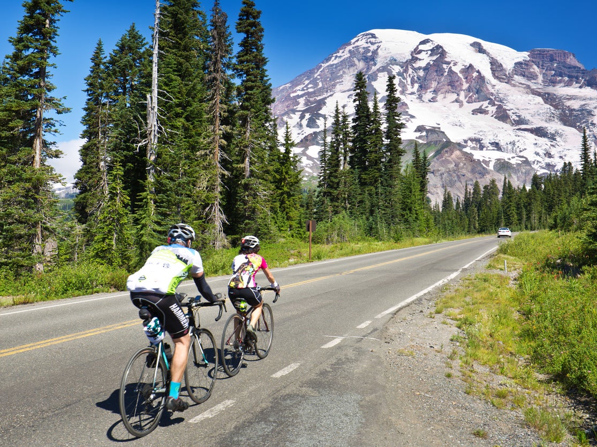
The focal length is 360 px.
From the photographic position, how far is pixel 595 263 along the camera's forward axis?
1487 centimetres

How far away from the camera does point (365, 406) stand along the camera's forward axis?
4451mm

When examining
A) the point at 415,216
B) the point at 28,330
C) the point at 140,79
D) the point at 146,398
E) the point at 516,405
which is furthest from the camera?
the point at 415,216

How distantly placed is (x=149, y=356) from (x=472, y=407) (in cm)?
398

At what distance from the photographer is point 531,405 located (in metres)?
4.85

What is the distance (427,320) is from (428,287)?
4942 mm

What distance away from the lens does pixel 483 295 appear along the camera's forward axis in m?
11.3

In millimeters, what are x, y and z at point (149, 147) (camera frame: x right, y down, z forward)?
(-8348, -4249, 19851)

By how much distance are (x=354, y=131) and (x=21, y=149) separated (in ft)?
161

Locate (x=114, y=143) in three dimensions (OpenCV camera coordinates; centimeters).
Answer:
(-1520, -665, 2910)

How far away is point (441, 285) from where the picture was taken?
46.4ft

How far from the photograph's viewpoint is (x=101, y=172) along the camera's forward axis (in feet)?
99.5

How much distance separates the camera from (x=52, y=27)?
18.4m

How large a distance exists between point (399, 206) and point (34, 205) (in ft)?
166

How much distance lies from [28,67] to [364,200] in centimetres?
4365

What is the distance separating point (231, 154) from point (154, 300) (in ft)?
98.6

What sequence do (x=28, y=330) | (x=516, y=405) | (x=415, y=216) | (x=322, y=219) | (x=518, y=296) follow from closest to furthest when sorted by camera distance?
(x=516, y=405), (x=28, y=330), (x=518, y=296), (x=322, y=219), (x=415, y=216)

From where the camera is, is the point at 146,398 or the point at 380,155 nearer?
the point at 146,398

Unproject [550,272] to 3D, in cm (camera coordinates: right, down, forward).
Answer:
(995, 196, 1469)

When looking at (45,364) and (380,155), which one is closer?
(45,364)

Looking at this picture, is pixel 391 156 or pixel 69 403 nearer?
pixel 69 403

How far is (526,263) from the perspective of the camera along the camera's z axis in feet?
65.2

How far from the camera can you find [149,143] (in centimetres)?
1996
